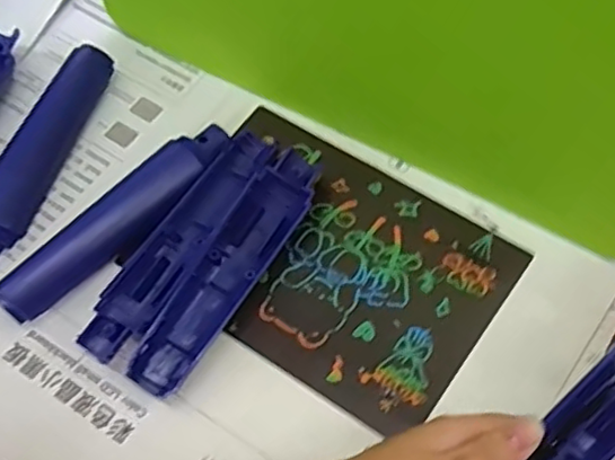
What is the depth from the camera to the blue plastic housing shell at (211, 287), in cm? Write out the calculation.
Opposite edges: (306, 160), (144, 389)
Physical span parallel to the image plane ≈ 16.8 cm
Apparent span = √((306 − 144)² + (389 − 160)²) = 281 px
Focal length ≈ 690 px
Depth = focal length × physical span ÷ apparent span = 690 × 16.8 ÷ 281 = 41.3 cm
